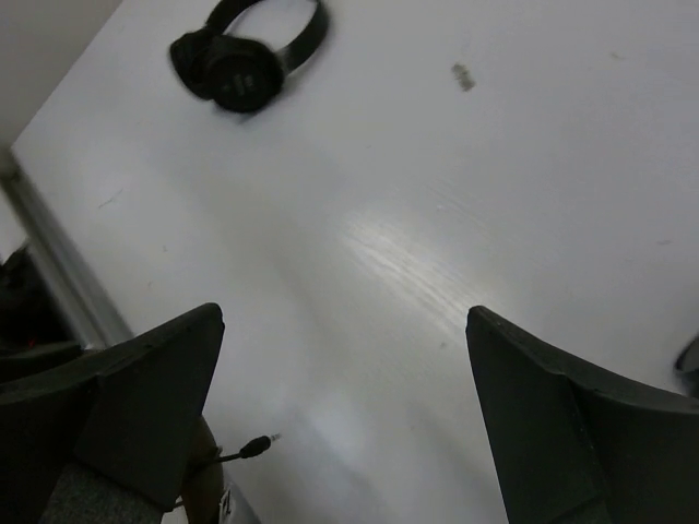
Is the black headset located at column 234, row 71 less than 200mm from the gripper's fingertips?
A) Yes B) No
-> B) No
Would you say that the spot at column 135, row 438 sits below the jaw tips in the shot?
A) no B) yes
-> B) yes
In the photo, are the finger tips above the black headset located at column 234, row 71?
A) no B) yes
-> A) no
